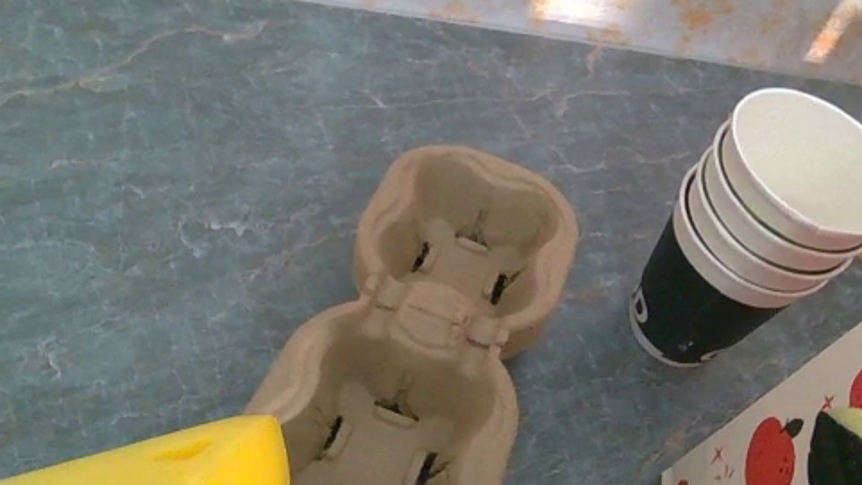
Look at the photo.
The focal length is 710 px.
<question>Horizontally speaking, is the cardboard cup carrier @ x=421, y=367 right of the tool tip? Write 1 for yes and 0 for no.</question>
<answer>0</answer>
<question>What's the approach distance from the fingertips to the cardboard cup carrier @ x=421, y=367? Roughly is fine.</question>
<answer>7 inches</answer>
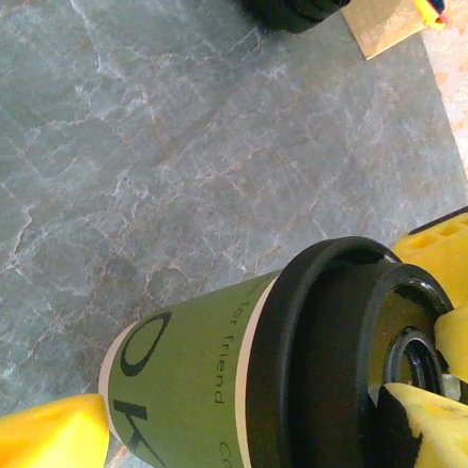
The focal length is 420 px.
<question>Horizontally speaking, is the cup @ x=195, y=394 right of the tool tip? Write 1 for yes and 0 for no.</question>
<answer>0</answer>
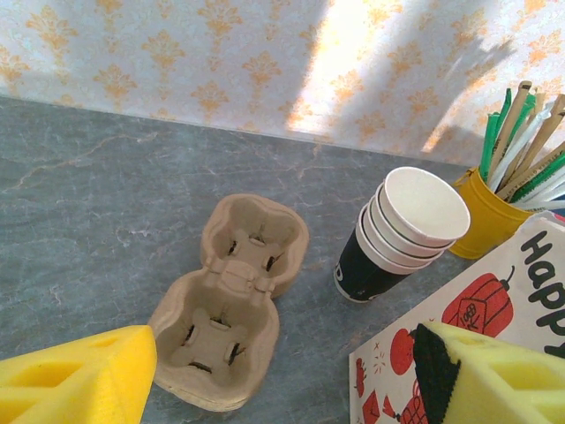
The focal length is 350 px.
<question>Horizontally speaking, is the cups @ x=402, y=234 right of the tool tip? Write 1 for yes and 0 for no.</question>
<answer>1</answer>
